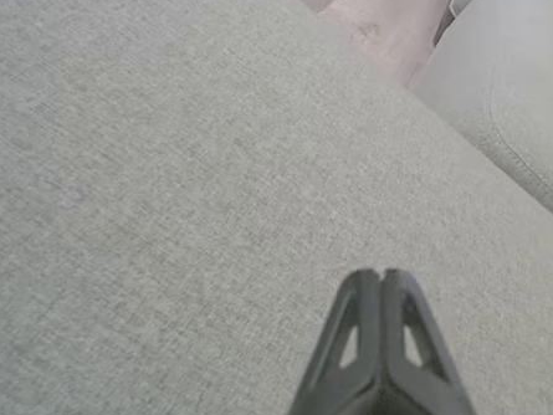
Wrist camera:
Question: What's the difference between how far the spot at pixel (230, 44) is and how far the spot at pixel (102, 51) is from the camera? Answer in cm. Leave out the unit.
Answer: 5.8

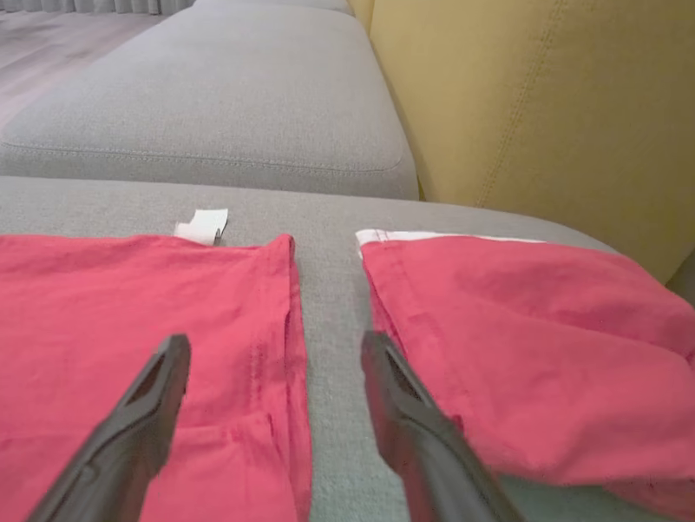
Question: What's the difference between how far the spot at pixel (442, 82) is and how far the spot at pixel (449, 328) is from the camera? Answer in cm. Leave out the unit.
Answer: 44.0

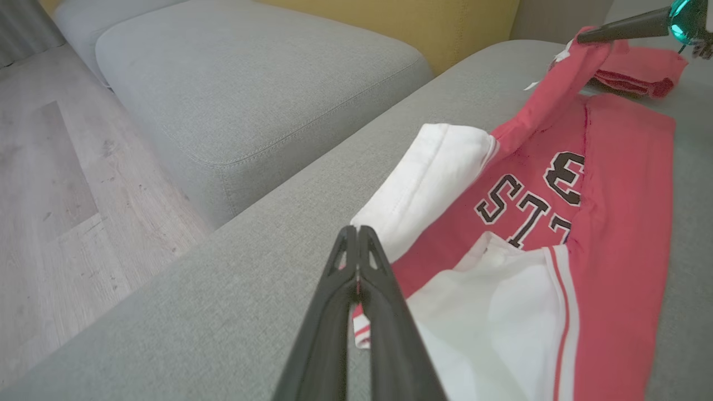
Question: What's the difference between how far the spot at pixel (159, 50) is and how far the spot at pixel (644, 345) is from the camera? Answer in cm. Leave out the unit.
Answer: 48.4

